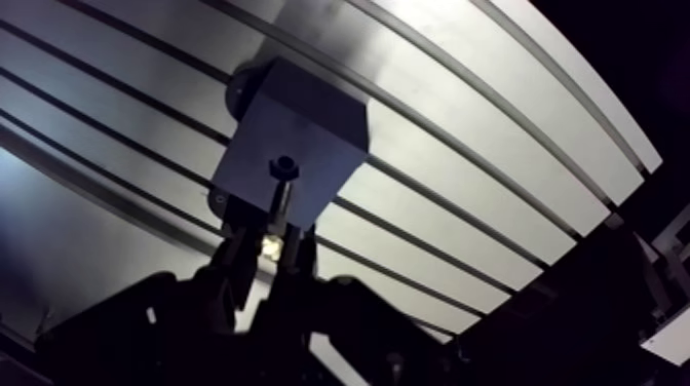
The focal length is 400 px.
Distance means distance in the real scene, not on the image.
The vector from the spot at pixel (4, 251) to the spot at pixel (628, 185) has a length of 30.6 inches.
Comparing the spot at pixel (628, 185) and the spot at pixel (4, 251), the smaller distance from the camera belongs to the spot at pixel (628, 185).
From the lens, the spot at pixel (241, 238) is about 6.3 inches away.
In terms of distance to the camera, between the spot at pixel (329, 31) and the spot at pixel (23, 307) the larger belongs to the spot at pixel (23, 307).
